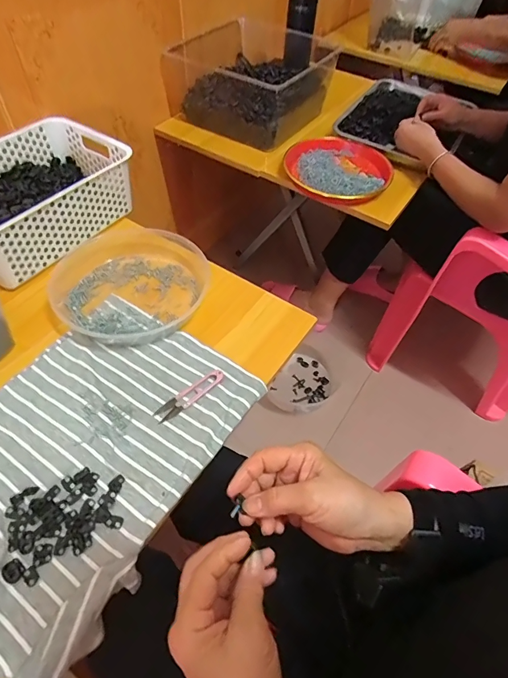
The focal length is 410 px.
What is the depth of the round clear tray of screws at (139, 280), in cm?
63.3
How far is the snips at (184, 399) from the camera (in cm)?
52.6
